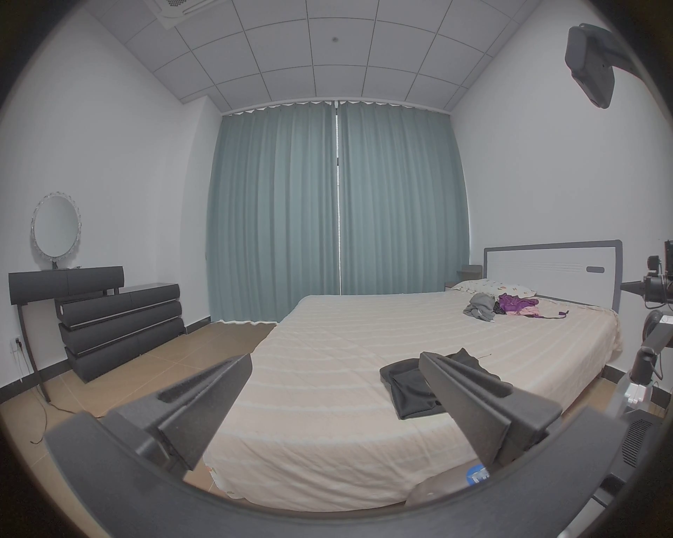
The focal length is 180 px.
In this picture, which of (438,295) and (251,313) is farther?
(251,313)

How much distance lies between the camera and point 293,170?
1929 millimetres

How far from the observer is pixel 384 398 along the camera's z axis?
364mm

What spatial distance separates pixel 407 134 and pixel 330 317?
7.908 ft

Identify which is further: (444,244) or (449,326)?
(444,244)

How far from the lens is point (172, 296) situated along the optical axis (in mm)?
1446

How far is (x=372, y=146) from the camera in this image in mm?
1928

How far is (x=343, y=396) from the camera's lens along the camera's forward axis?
0.381m

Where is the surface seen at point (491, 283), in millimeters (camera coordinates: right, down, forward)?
(1493, 131, 1406)

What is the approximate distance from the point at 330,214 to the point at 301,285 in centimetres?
85.1

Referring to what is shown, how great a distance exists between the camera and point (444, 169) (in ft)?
6.376

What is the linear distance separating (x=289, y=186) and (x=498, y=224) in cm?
233.6

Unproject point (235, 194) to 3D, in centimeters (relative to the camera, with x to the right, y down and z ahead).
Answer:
(-122.7, -91.7, 194.5)

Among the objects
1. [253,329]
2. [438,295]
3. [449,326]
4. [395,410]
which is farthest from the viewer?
[253,329]

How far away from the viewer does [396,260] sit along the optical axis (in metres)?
1.986

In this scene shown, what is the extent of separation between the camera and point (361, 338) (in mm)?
727

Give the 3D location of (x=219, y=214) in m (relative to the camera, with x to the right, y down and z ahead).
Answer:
(-1.424, -0.681, 1.952)

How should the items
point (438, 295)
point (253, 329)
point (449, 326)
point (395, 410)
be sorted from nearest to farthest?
point (395, 410) < point (449, 326) < point (438, 295) < point (253, 329)

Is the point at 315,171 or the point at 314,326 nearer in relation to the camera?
the point at 314,326

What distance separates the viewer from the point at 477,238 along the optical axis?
1.853m

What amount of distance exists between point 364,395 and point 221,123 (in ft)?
10.816

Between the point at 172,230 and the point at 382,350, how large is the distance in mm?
2203

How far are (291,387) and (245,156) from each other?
2515 millimetres
